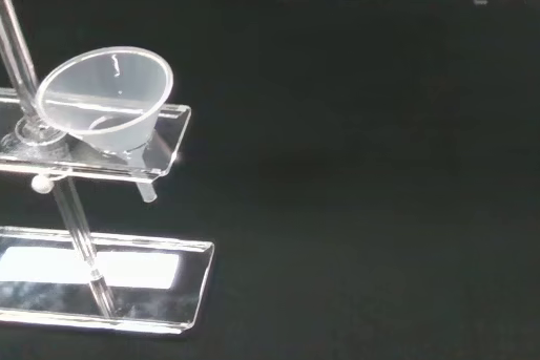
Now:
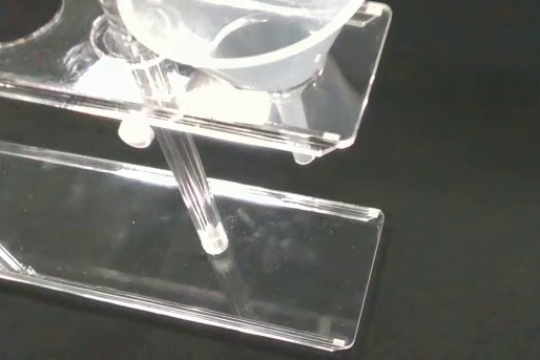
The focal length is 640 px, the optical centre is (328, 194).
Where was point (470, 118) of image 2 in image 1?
[273, 182]
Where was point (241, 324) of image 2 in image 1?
[114, 323]
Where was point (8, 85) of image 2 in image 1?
out of view
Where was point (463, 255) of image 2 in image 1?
[267, 266]
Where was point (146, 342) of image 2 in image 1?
[46, 341]
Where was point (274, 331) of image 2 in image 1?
[138, 324]
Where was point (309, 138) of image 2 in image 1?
[144, 172]
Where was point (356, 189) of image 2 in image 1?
[196, 232]
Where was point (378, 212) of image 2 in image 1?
[210, 244]
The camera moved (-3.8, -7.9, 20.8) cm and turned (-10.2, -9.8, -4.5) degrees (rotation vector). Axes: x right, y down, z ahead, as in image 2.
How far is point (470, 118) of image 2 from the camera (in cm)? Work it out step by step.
Match in image 1: (273, 182)
Lens distortion: small
Without the rotation = (273, 182) rotated by (10.2, 9.8, 4.5) degrees = (389, 66)
Parallax in x = 389 - 470 = -81 px
Pixels from centre = 389 - 328 = 61 px
Depth = (focal length * move right - pixels from centre * move ahead) / parallax = (640 * (-3.8) - 61 * 20.8) / (-81) = (-2432 - 1268.8) / (-81) = -3700.8 / (-81) = 45.7 cm
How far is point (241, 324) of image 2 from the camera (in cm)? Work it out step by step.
Match in image 1: (114, 323)
Lens distortion: small
Without the rotation = (114, 323) rotated by (10.2, 9.8, 4.5) degrees = (228, 192)
Parallax in y = 192 - 324 = -132 px
Pixels from centre = 192 - 194 = -2 px
Depth = (focal length * move down - pixels from centre * move ahead) / parallax = (640 * (-7.9) - (-2) * 20.8) / (-132) = (-5056 - (-41.6)) / (-132) = -5014.4 / (-132) = 38.0 cm
